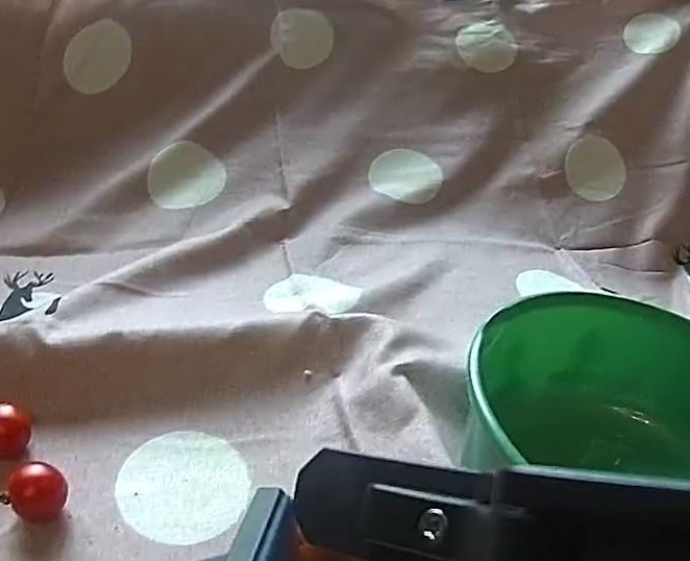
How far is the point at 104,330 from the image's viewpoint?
13.27 inches

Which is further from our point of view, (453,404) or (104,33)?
(104,33)

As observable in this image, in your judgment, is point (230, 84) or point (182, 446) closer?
point (182, 446)

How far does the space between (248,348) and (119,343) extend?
0.073 metres

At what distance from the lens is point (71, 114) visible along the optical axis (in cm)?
53.8

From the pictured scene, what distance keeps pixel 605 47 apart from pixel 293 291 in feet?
1.530

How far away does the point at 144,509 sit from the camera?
0.914 feet

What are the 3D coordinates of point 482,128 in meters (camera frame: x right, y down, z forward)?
(0.135, -0.154, 0.622)

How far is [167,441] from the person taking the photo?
0.316 meters

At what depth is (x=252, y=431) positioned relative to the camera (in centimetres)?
32.8

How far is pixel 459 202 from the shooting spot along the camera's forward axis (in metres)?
0.580

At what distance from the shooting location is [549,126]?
0.625 metres

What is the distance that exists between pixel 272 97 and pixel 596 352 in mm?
373

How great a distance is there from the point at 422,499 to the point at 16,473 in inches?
9.48

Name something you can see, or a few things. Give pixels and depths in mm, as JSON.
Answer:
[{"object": "polka-dot cloth", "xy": [227, 250], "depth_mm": 463}, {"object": "cherry tomatoes", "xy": [37, 490], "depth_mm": 253}]

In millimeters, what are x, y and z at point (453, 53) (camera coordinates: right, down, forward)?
(109, -241, 639)

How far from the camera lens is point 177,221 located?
0.489 meters
